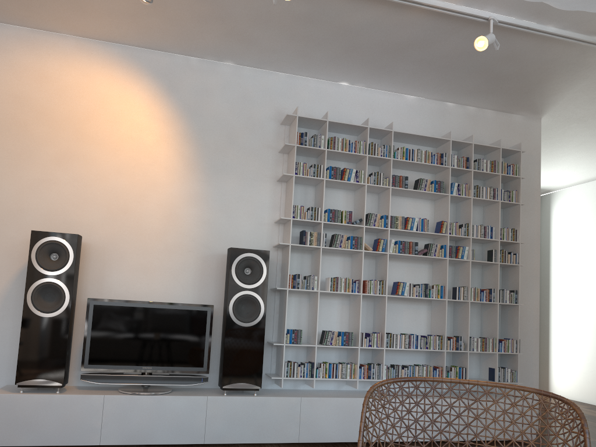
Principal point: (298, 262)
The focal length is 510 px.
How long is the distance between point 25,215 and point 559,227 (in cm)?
639

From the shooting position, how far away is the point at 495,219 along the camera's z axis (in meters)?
4.30

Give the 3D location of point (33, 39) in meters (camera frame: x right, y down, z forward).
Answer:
(-1.86, -1.57, 3.61)

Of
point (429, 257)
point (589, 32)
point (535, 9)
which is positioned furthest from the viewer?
point (429, 257)

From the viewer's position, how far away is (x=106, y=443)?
126 inches

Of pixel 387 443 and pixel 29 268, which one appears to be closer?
pixel 29 268

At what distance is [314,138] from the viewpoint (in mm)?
3887

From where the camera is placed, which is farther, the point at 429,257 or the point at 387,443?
the point at 429,257

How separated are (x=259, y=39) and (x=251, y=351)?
216cm

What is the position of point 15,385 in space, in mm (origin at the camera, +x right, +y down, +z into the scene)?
(-1875, 815, 3415)

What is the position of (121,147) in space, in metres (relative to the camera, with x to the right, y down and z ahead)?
(-1.27, -0.83, 3.71)

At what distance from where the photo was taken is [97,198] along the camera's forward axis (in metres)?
3.64

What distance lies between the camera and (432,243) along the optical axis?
4.31 m

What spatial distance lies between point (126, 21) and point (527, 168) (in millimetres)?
3500

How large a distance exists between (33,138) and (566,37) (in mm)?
3624

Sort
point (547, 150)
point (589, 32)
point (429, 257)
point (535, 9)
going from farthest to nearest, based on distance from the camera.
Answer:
point (547, 150) → point (429, 257) → point (589, 32) → point (535, 9)

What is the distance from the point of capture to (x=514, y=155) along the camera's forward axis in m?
4.42

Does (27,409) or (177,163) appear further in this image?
(177,163)

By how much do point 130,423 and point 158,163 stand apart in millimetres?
1821

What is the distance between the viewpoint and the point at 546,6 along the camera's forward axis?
3045 mm

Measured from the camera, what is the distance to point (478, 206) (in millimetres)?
4456

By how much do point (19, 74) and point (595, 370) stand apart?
6.64 m

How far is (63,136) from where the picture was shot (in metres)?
3.61
